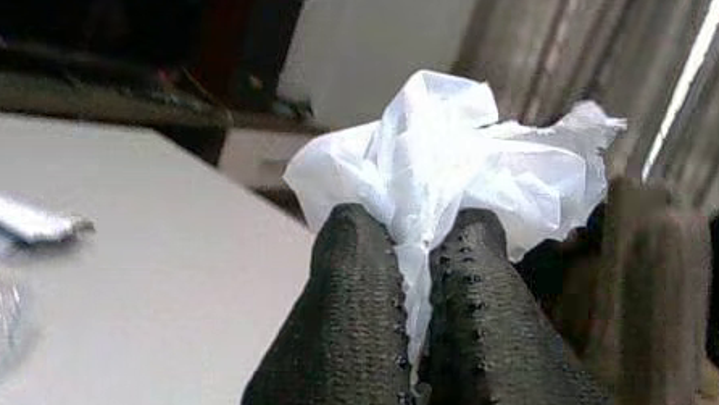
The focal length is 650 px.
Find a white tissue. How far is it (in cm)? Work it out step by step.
Pixel: (440, 157)
Edges: (398, 93), (526, 251)
Size in pixels = √((526 - 398)² + (251 - 93)²) = 203 px
True size ≈ 3.3 cm
Depth = focal length · true size / size in pixels = 650 · 3.3 / 203 = 10.6 cm
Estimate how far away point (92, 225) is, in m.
0.58
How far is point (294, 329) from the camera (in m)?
0.07
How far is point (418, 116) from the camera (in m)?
0.10
